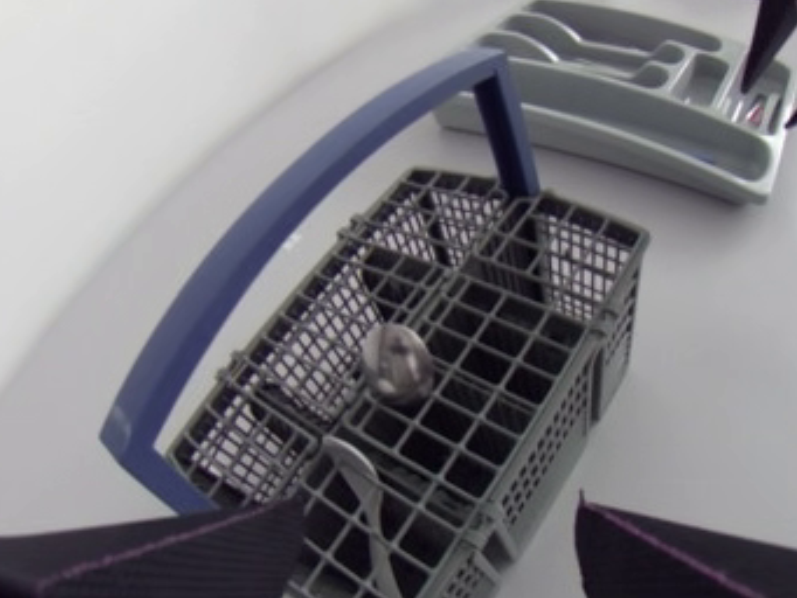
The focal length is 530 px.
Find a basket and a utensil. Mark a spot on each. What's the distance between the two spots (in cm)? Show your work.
Basket: at (480, 262), depth ≈ 24.9 cm
Utensil: at (398, 356), depth ≈ 21.1 cm
Difference in the image plane ≈ 5.7 cm
Depth difference = 24.9 - 21.1 = 3.8 cm
Distance = √(difference in the image plane² + depth difference²) = √(5.7² + 3.8²) = 6.9 cm
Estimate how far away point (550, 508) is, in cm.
30.1
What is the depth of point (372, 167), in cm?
50.9
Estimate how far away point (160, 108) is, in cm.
52.4
